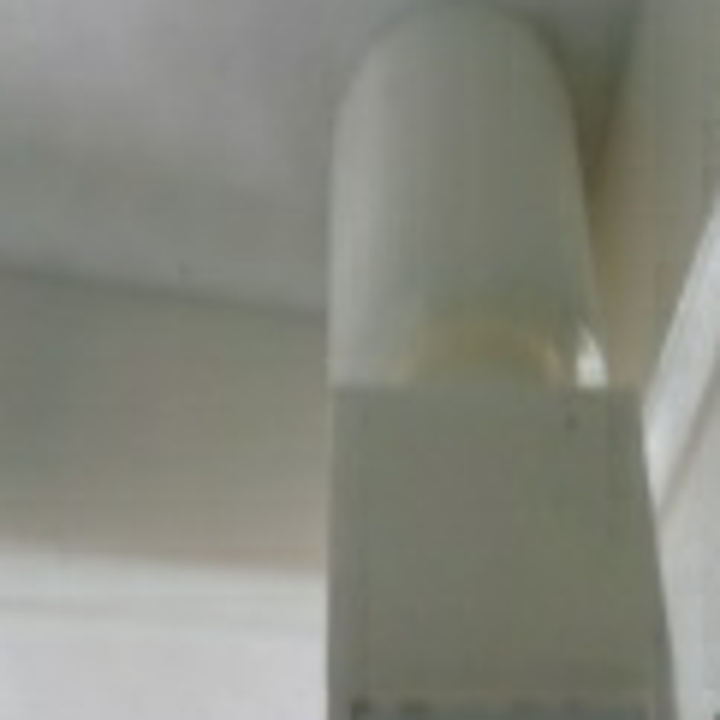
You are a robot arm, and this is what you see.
pixel (x=336, y=645) to the leg at (x=496, y=467) straight line = 2 cm
dist the panel at (x=110, y=50) to pixel (x=193, y=14) = 1 cm
distance camera to the panel at (x=110, y=50) = 12 cm
straight-line distance pixel (x=175, y=586) to pixel (x=44, y=2) = 4 cm
the leg at (x=496, y=467) distance to camera = 9 cm
pixel (x=193, y=14) z-depth = 11 cm
pixel (x=336, y=645) distance from viewpoint = 8 cm
